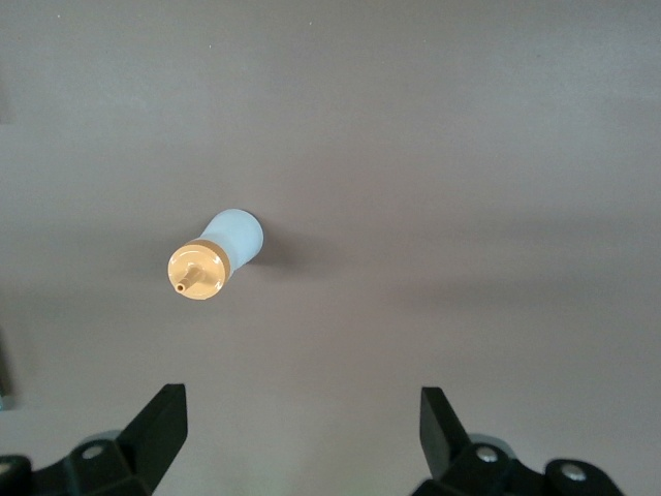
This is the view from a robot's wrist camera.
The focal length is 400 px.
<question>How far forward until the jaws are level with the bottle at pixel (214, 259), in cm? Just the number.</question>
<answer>20.5</answer>
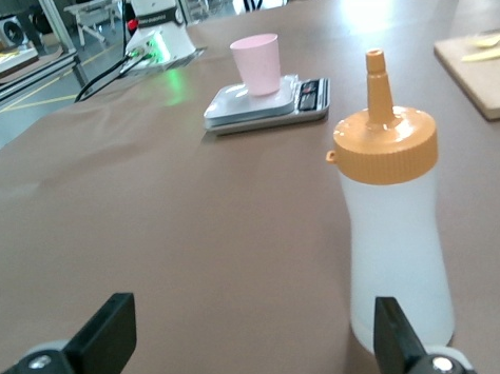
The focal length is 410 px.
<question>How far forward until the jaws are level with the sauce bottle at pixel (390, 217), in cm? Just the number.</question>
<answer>5.0</answer>
